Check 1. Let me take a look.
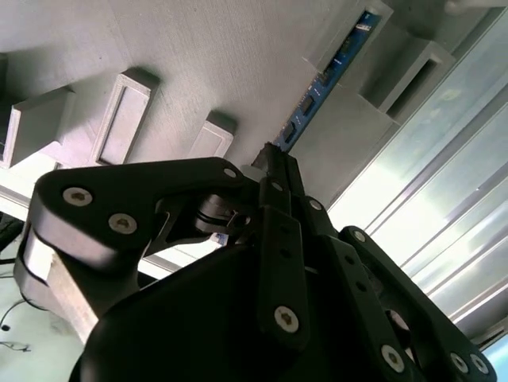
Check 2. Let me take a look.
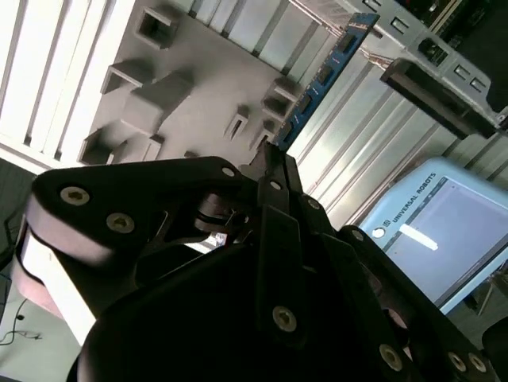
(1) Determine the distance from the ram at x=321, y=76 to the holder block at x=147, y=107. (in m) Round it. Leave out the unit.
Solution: 0.14
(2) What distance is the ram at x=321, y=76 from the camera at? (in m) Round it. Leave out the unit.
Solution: 0.17
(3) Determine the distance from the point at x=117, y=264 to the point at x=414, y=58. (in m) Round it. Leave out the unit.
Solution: 0.21
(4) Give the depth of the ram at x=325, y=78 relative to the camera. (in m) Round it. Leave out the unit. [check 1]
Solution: 0.14
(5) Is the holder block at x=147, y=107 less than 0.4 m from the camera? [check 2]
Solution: yes
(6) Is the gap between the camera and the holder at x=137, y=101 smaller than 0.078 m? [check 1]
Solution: no
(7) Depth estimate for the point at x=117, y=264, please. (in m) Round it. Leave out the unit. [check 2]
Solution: 0.07
